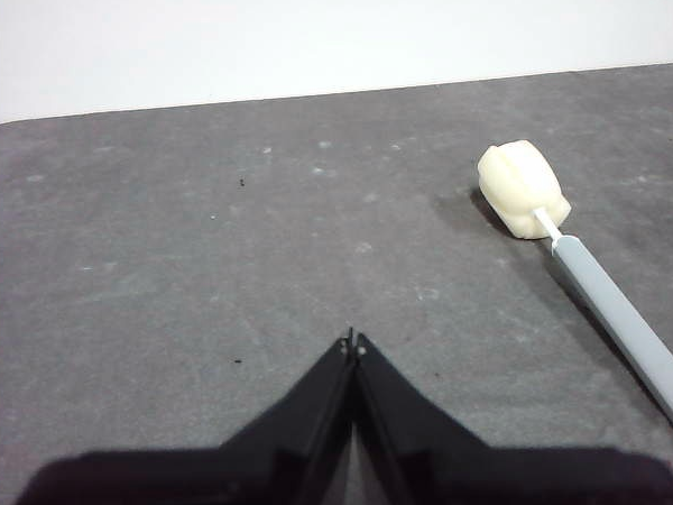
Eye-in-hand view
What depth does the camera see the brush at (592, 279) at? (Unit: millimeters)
about 307 millimeters
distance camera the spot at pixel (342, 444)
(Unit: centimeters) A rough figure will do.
about 11 centimeters
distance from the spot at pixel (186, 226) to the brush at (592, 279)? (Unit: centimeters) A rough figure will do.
about 31 centimeters
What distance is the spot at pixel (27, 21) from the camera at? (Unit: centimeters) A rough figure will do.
about 62 centimeters
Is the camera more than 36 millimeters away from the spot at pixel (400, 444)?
yep
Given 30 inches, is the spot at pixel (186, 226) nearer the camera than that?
yep
